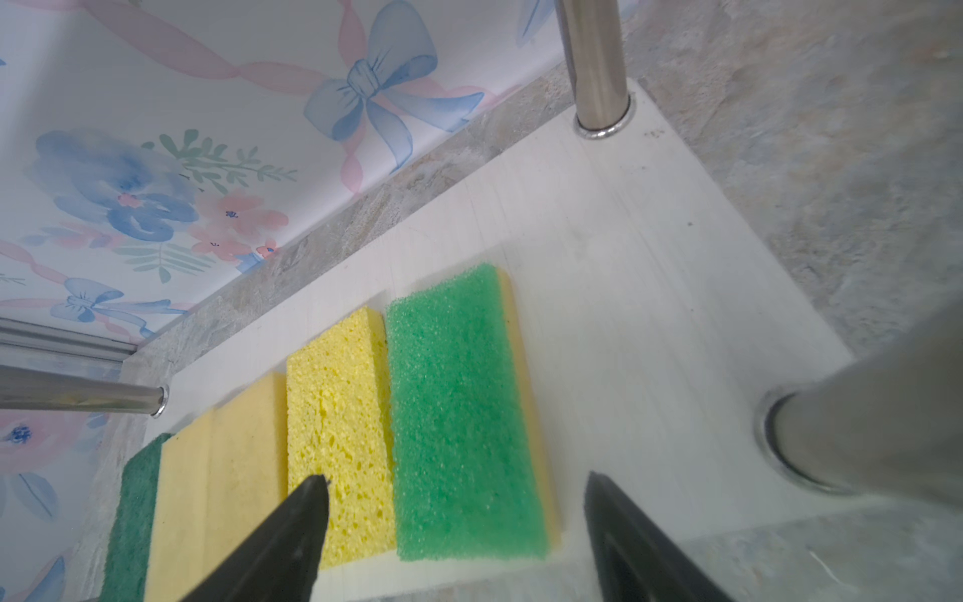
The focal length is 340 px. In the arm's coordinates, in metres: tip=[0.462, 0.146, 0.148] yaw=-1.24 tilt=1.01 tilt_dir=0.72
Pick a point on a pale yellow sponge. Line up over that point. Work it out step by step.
Pale yellow sponge: at (339, 419)
Spot straight below the gripper: (515, 485)
Offset right in the image ≈ -0.104 m
Offset up in the image ≈ 0.030 m
Image right, in the arm's axes = (cos(yaw), sin(yaw)) = (cos(-1.24), sin(-1.24)) = (0.325, -0.946)
Image up, in the arm's axes = (-sin(yaw), cos(yaw)) = (0.946, 0.325)
Move = offset right × image right + offset up × image up = -0.104 × (0.325, -0.946) + 0.030 × (0.946, 0.325) = (-0.005, 0.108) m
New position = tip + move = (0.462, 0.146) + (-0.005, 0.108) = (0.457, 0.254) m
Distance to move = √((-0.005)² + 0.108²) = 0.108 m
Lined up before the move (within 0.02 m)? 0.108 ≥ 0.02, so no
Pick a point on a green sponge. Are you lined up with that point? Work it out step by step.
Green sponge: at (469, 510)
Spot straight below the gripper: (515, 485)
Offset right in the image ≈ -0.020 m
Offset up in the image ≈ -0.008 m
Image right, in the arm's axes = (cos(yaw), sin(yaw)) = (cos(-1.24), sin(-1.24)) = (0.325, -0.946)
Image up, in the arm's axes = (-sin(yaw), cos(yaw)) = (0.946, 0.325)
Move = offset right × image right + offset up × image up = -0.020 × (0.325, -0.946) + (-0.008) × (0.946, 0.325) = (-0.014, 0.016) m
New position = tip + move = (0.462, 0.146) + (-0.014, 0.016) = (0.448, 0.162) m
Distance to move = √((-0.014)² + 0.016²) = 0.021 m
Lined up (within 0.02 m)? 0.021 ≥ 0.02, so no
